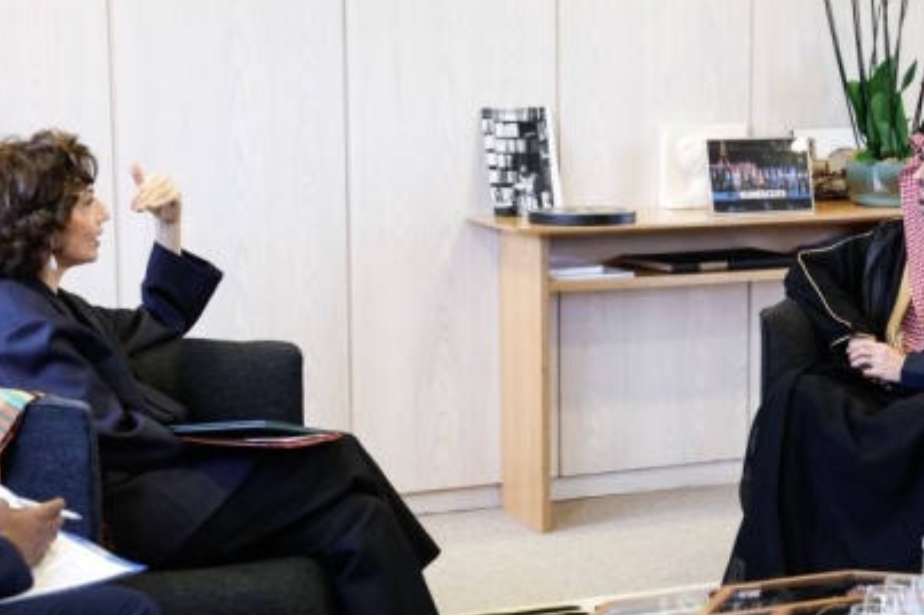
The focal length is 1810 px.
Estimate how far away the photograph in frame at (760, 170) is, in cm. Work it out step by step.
Edges: (708, 175), (812, 175)
Actual size ≈ 30.1 cm
Size in pixels = 812 − 708 = 104 px
Distance from the camera = focal length × actual size ÷ size in pixels = 1810 × 30.1 ÷ 104 = 523.9 cm
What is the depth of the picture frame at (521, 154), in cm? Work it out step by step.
Edges: (513, 107), (525, 214)
Actual size ≈ 30.5 cm
Size in pixels = √((525 − 513)² + (214 − 107)²) = 108 px
Distance from the camera = focal length × actual size ÷ size in pixels = 1810 × 30.5 ÷ 108 = 511.2 cm
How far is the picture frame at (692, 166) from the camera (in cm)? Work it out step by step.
Edges: (659, 135), (747, 135)
Actual size ≈ 26.3 cm
Size in pixels = 747 − 659 = 88 px
Distance from the camera = focal length × actual size ÷ size in pixels = 1810 × 26.3 ÷ 88 = 540.9 cm
